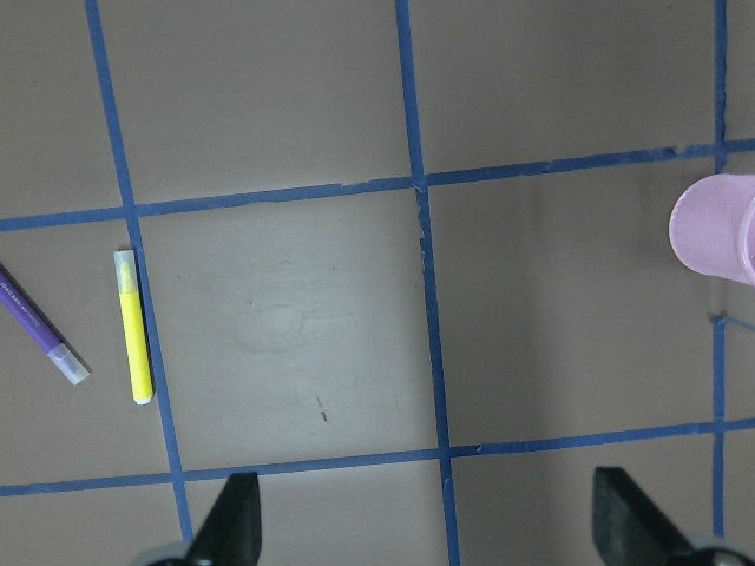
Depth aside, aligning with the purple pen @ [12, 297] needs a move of 32.4 cm left and 1.3 cm up.
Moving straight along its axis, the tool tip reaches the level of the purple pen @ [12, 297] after 29.9 cm.
